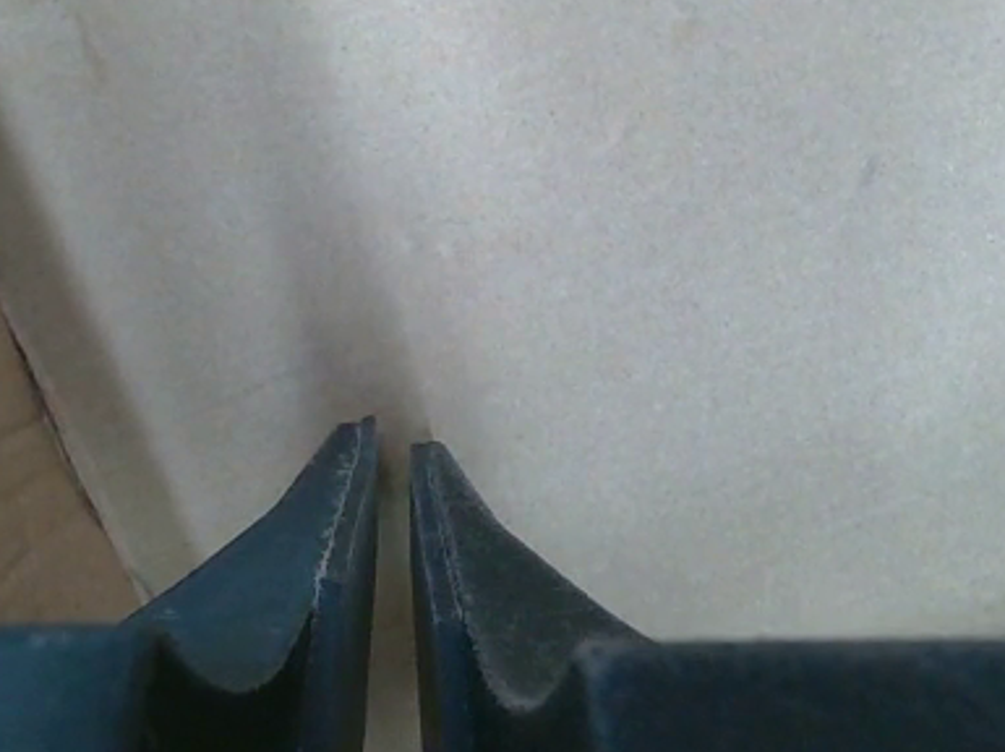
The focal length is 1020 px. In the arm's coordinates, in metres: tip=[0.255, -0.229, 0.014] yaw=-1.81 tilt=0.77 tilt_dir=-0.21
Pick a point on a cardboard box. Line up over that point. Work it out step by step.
Cardboard box: at (672, 103)
Spot straight below the gripper: (389, 453)
Offset right in the picture ≈ 0.039 m
Offset up in the picture ≈ 0.052 m
Picture right, in the arm's axes = (cos(yaw), sin(yaw)) = (cos(-1.81), sin(-1.81)) = (-0.237, -0.972)
Picture up, in the arm's axes = (-sin(yaw), cos(yaw)) = (0.972, -0.237)
Move = offset right × picture right + offset up × picture up = 0.039 × (-0.237, -0.972) + 0.052 × (0.972, -0.237) = (0.041, -0.050) m
Goal = tip + move = (0.255, -0.229) + (0.041, -0.050) = (0.296, -0.279) m
Distance to move = √(0.041² + (-0.050)²) = 0.065 m
Lined up before moving (within 0.02 m)? 0.065 ≥ 0.02, so no
